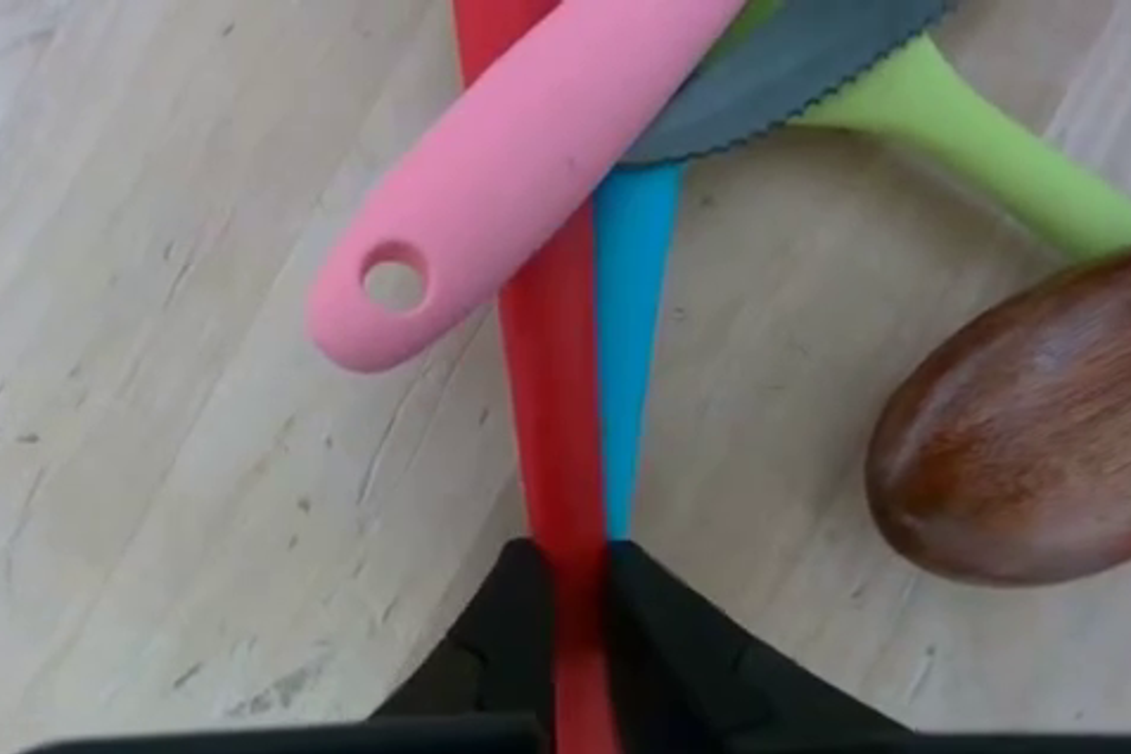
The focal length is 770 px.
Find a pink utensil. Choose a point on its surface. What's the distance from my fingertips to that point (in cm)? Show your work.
Where the fingertips would meet: pixel (575, 568), depth ≈ 11.0 cm
Pink utensil: pixel (480, 193), depth ≈ 7.9 cm
Ahead = object depth - fingertip depth = 7.9 - 11.0 = -3.1 cm
Right of the fingertips ≈ -1.3 cm
Down from the fingertips ≈ -4.4 cm
Total distance = √(ahead² + right² + down²) = √((-3.1)² + (-1.3)² + (-4.4)²) = 5.5 cm
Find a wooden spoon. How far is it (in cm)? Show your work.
Pixel: (1063, 439)
Edge pixels: (1037, 288), (1125, 561)
Apparent size = √((1125 - 1037)² + (561 - 288)²) = 287 px
Physical size ≈ 3.9 cm
Distance from the camera = focal length × physical size / apparent size = 770 × 3.9 / 287 = 10.5 cm
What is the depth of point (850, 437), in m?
0.12
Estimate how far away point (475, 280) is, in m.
0.08
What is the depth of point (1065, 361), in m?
0.10
